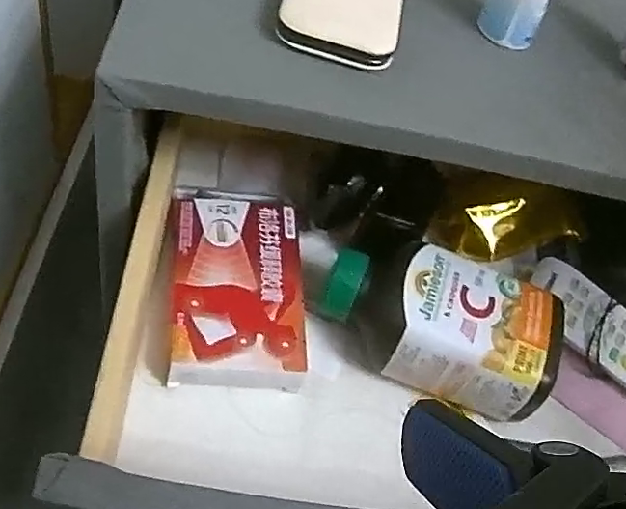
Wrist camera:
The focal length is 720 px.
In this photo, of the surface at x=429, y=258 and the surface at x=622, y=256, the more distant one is the surface at x=622, y=256.
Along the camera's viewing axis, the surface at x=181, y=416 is 14.5 in out.
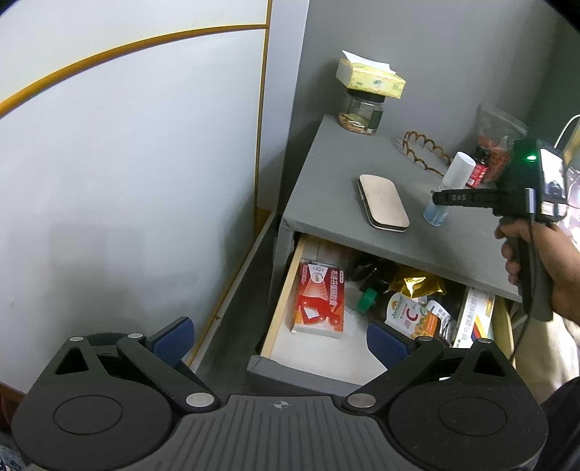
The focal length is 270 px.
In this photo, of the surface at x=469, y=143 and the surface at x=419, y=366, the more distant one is the surface at x=469, y=143.
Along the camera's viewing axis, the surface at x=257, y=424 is 2.0 in out.
